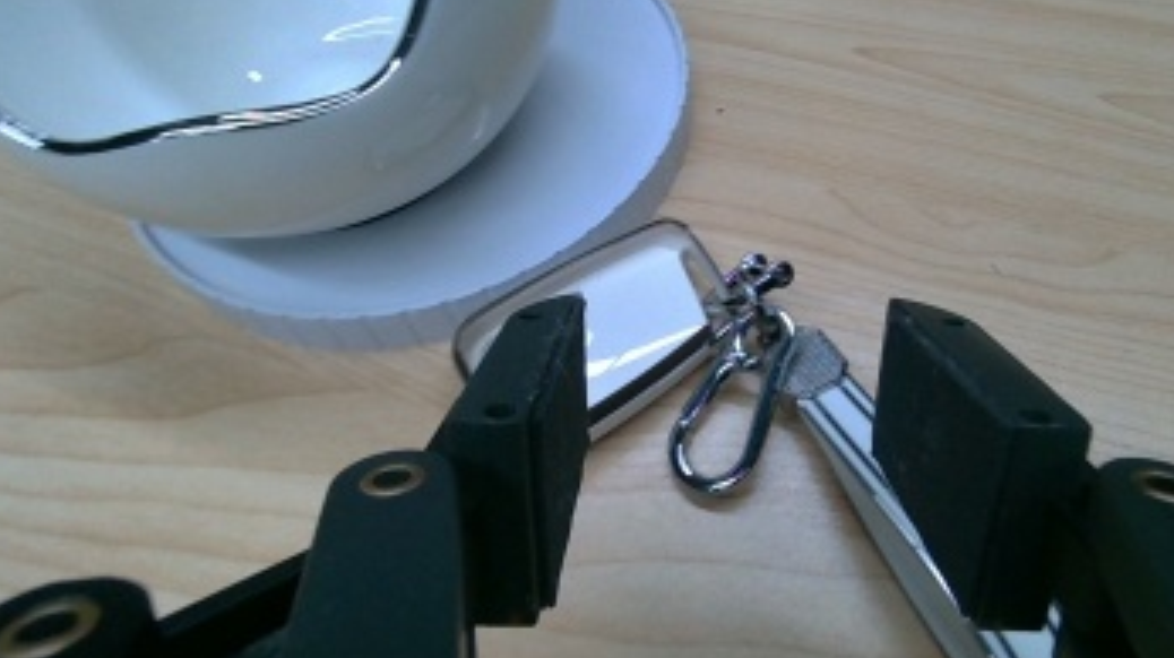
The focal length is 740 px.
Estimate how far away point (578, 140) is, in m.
0.20
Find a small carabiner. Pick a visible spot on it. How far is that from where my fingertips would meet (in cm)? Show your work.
Where the fingertips would meet: pixel (732, 375), depth ≈ 11.2 cm
Small carabiner: pixel (737, 357), depth ≈ 17.2 cm
Forward = object depth − fingertip depth = 17.2 − 11.2 = 6.0 cm
Right of the fingertips ≈ 0.6 cm
Down from the fingertips ≈ 0.0 cm
Distance = √(forward² + right² + down²) = √(6.0² + 0.6² + 0.0²) = 6.0 cm
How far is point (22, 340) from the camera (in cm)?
19.7
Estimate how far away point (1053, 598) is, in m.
0.08
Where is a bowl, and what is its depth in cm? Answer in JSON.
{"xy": [249, 79], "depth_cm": 21.0}
